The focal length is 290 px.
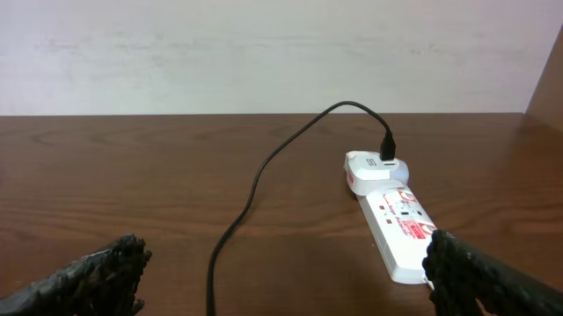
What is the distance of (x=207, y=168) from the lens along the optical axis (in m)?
0.433

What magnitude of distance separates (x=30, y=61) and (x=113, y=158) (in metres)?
0.290

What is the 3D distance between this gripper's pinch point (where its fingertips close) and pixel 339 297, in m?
0.191

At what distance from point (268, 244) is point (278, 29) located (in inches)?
15.73

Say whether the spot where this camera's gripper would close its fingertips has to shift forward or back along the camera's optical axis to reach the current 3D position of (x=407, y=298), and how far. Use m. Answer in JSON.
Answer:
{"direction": "forward", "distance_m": 0.156}

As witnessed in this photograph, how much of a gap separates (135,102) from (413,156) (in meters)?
0.548

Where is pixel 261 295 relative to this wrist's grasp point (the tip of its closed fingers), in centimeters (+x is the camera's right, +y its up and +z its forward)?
(-1.5, -9.1, 16.3)

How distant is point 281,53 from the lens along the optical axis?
553 millimetres

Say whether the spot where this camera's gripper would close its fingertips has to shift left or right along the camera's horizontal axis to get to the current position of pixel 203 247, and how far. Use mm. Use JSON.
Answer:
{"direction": "left", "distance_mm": 80}

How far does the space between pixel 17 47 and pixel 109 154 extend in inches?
11.45

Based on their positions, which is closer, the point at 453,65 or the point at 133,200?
the point at 133,200

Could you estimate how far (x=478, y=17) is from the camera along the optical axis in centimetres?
52.6

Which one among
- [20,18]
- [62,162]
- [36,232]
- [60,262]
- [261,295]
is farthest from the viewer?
[20,18]

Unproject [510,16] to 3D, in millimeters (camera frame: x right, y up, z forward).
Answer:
(431, 261, 526)

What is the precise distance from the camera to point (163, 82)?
573 mm

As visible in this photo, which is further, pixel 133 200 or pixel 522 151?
pixel 522 151

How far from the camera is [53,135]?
1.768 ft

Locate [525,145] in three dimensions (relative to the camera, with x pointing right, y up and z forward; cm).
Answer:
(43.3, 2.0, 49.6)

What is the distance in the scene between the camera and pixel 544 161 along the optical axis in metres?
0.453

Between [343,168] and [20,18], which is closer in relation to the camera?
[343,168]

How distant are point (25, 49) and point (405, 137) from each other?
72.7 centimetres

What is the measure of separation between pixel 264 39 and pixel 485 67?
45.0cm

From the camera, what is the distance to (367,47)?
0.551 meters

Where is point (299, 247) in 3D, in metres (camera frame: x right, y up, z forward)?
(0.022, -0.097, 0.303)

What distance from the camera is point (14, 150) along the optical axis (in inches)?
19.39

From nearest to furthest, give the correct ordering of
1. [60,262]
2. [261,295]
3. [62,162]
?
[261,295]
[60,262]
[62,162]

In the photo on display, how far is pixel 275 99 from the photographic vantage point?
60.1 cm
